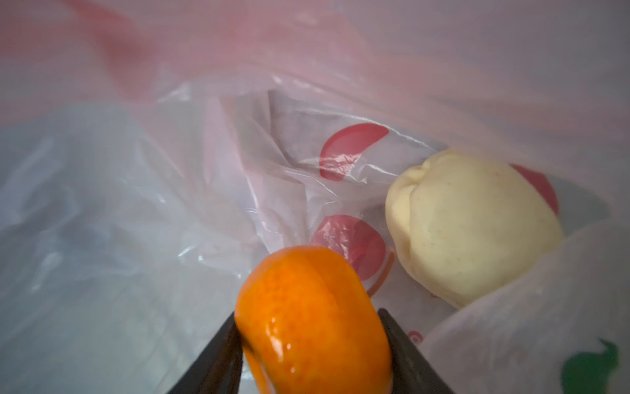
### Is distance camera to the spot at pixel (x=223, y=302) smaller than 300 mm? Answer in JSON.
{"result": true}

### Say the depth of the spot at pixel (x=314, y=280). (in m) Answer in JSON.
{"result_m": 0.069}

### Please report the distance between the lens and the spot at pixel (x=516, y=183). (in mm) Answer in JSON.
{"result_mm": 100}

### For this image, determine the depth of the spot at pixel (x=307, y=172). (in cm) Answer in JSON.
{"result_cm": 18.1}

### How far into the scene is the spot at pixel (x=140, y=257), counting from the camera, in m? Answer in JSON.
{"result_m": 0.222}

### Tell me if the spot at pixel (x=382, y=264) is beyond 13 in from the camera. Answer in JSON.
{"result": false}

